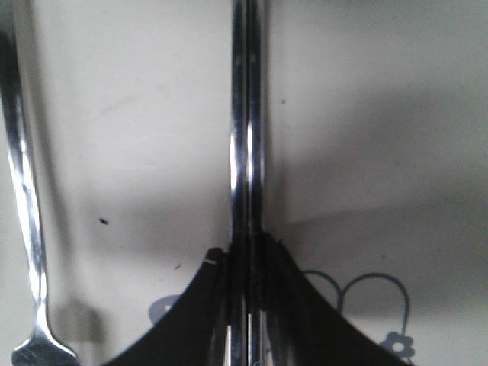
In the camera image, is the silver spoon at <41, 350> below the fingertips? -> yes
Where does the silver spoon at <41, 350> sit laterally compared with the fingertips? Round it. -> left: 7 centimetres
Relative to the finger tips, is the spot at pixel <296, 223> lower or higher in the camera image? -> higher
